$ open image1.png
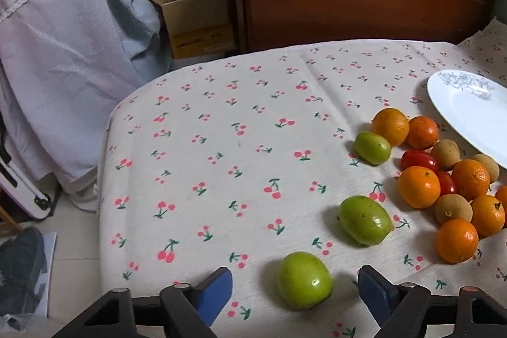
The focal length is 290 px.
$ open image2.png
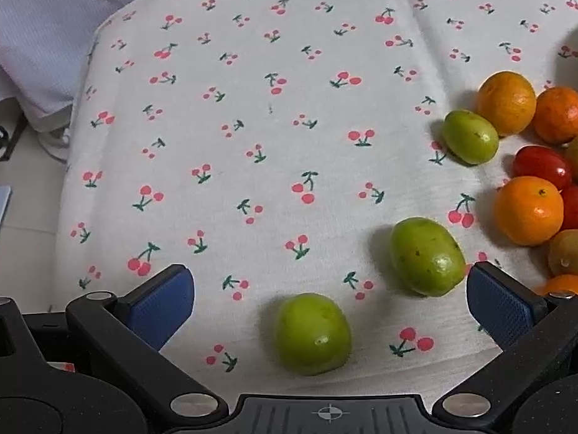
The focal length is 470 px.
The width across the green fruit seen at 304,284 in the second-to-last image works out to 0.03 meters.
